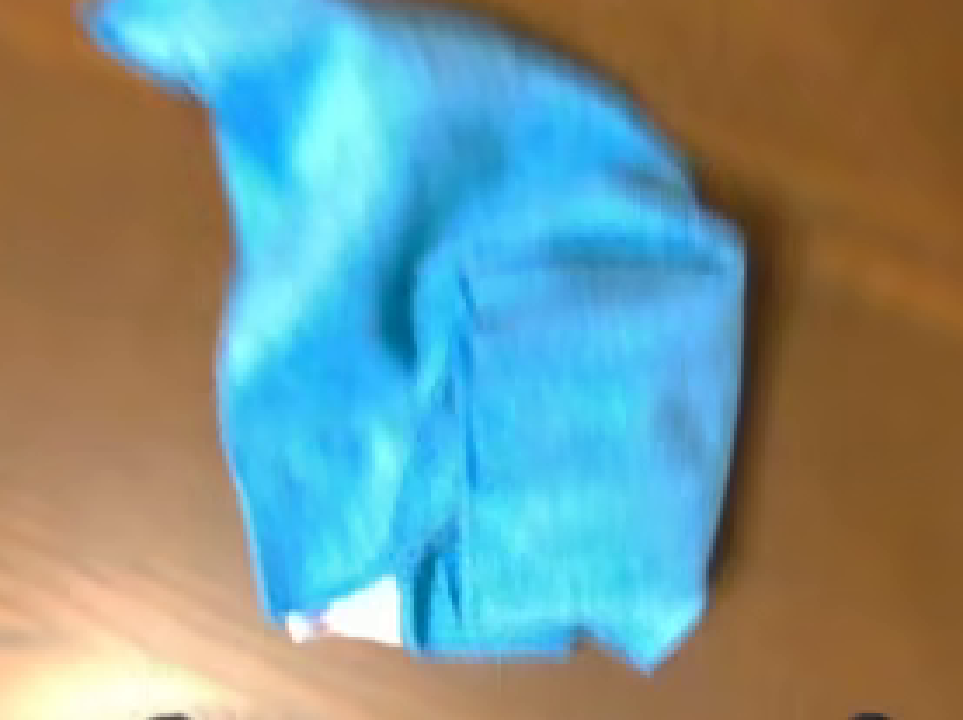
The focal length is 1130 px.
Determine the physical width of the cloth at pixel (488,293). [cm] About 15.8 cm, judging by the image.
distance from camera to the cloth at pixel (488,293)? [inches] It's roughly 13.9 in from the lens.
